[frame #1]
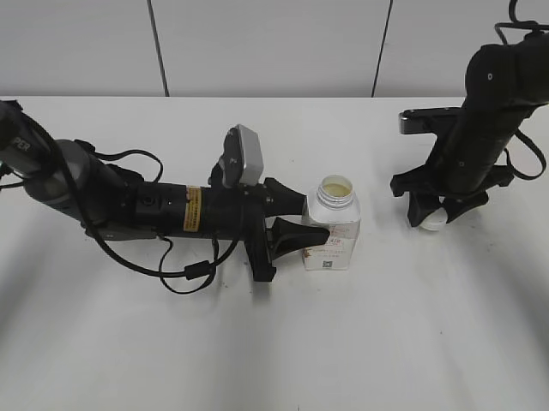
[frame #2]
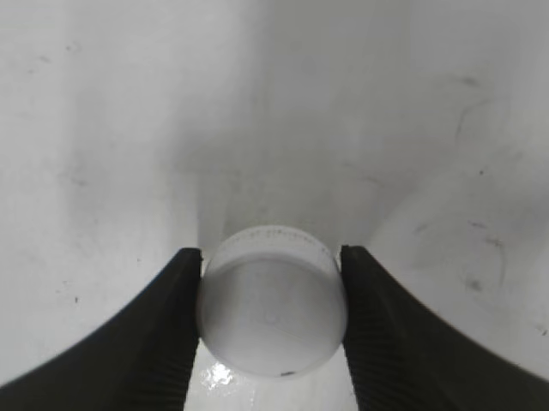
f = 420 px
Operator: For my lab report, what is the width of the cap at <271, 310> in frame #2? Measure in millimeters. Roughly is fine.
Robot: 36
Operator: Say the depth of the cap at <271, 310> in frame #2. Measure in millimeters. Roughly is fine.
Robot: 103
